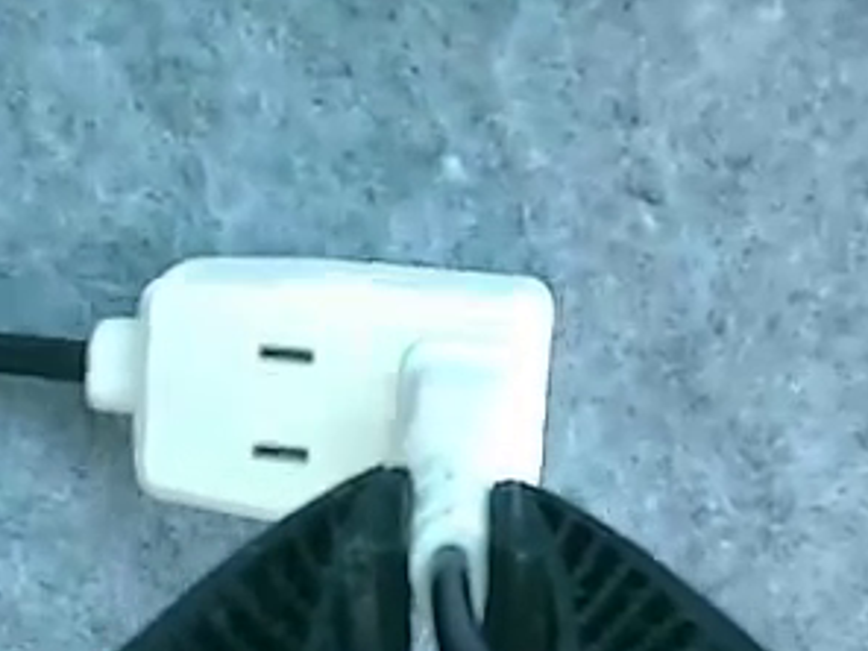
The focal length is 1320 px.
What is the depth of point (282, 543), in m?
0.114
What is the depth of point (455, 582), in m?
0.116
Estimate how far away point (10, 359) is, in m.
0.172
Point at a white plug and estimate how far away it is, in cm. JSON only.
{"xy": [262, 373], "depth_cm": 15.5}
